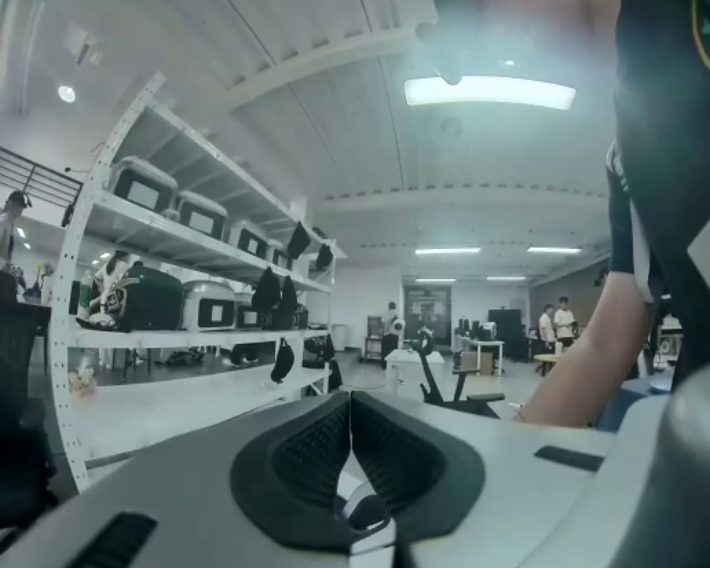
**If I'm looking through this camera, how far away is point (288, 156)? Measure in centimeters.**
Roughly 210 centimeters.

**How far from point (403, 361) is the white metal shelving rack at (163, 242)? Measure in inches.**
~84 inches

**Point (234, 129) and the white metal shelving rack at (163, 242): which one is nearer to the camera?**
The white metal shelving rack at (163, 242) is closer.

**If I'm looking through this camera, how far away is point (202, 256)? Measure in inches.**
Maybe 39 inches.

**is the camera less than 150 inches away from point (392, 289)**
No

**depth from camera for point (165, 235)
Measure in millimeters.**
It's about 648 millimeters away.

